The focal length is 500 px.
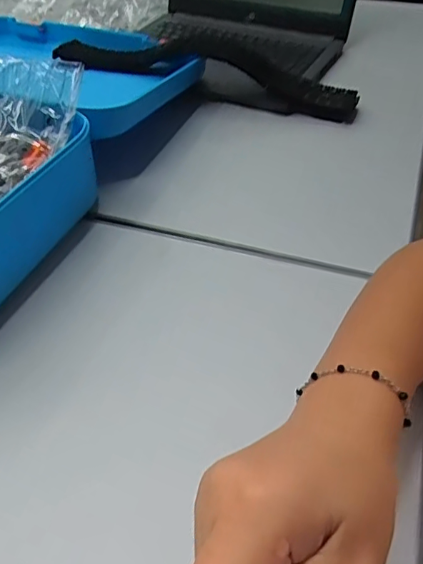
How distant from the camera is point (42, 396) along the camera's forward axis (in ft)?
1.570

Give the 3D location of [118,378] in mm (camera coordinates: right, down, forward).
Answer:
(-93, 97, 505)

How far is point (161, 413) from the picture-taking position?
506 millimetres

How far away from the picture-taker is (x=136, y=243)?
0.491 m

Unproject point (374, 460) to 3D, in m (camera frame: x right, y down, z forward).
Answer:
(0.066, 0.072, 0.208)

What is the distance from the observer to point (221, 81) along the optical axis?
25.41 inches

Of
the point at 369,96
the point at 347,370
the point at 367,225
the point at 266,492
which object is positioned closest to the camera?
the point at 266,492

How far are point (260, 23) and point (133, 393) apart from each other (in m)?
0.587

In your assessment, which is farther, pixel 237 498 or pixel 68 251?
pixel 68 251

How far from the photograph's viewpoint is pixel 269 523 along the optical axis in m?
0.168

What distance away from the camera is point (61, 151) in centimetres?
46.3

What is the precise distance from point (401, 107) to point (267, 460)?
113.9 cm

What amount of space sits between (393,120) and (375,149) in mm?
111

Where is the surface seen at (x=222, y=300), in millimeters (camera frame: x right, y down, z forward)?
(11, 18, 495)

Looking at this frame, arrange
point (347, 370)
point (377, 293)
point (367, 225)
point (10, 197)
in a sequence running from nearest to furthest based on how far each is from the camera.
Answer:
point (347, 370) < point (377, 293) < point (10, 197) < point (367, 225)

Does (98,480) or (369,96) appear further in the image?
(369,96)

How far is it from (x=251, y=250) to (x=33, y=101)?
0.257 metres

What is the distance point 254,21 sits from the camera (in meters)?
0.765

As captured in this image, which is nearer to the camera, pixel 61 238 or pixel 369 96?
pixel 61 238

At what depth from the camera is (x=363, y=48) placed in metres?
0.808

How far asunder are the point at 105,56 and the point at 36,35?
0.408 feet

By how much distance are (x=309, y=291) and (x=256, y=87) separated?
11.54 inches

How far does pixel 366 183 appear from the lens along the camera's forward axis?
1.452 m
